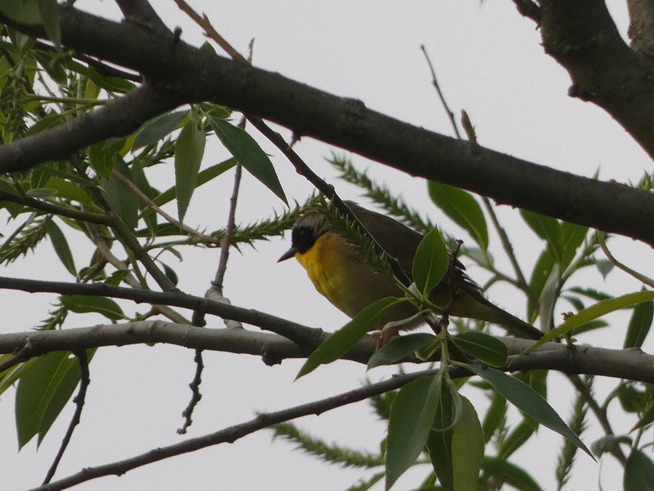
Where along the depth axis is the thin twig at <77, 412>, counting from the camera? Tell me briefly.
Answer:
It's 22 inches away.
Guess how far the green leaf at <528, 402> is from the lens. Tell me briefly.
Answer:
It's 19 inches away.
